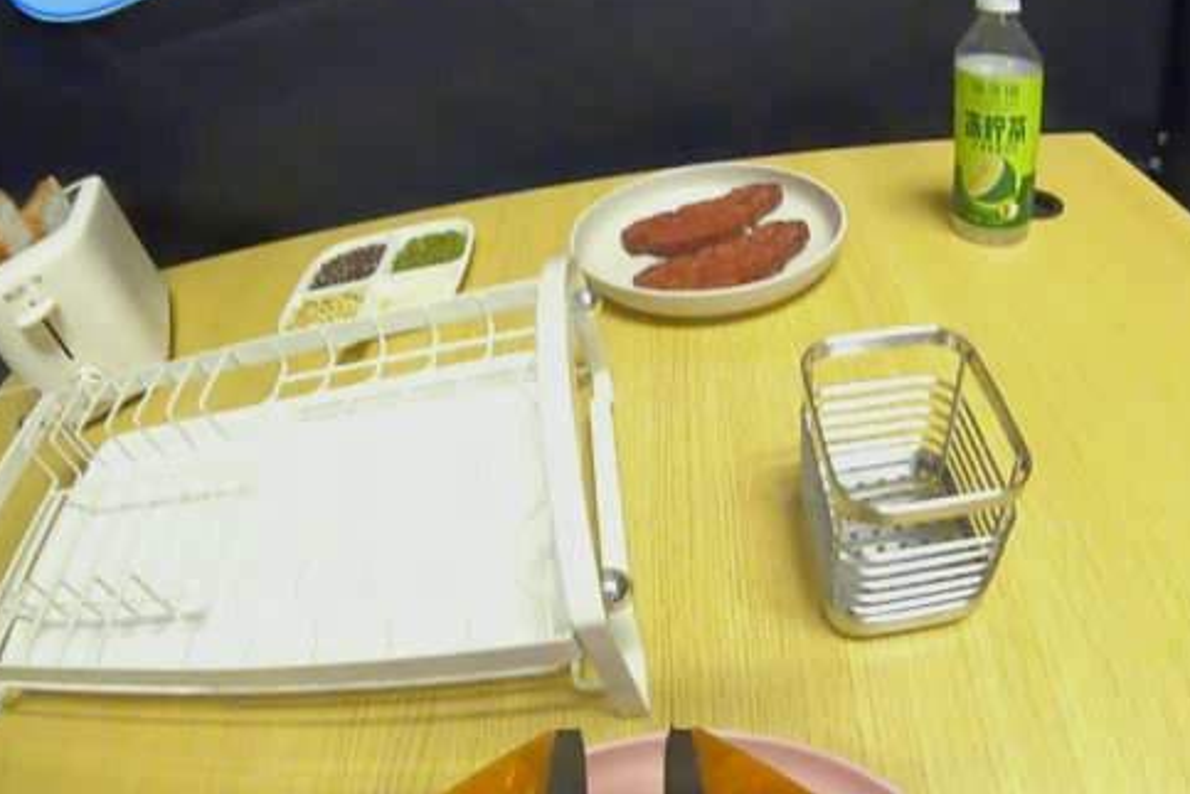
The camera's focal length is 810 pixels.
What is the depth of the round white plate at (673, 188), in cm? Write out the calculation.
Real size: about 19.0 cm
Edges: (572, 240), (841, 240)
Size in the image = 841 - 572 = 269 px
Distance from the camera = focal length * real size / size in the image = 810 * 19.0 / 269 = 57.2 cm
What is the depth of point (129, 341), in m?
0.553
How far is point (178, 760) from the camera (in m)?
0.318
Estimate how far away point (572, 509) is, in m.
0.261
